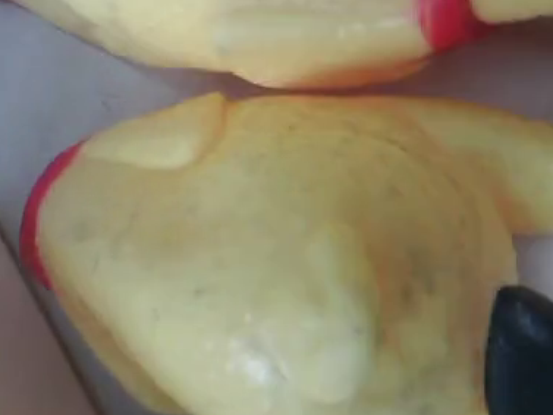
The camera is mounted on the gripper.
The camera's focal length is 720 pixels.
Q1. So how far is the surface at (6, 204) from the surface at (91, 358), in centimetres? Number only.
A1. 7.0

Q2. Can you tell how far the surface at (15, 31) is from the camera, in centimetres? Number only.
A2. 27.0

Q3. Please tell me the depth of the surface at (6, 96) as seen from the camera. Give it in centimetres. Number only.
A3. 27.1

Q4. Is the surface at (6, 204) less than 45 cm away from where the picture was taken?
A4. Yep

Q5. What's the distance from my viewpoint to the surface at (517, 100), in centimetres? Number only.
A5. 18.5

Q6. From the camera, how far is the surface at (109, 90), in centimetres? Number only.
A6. 24.6

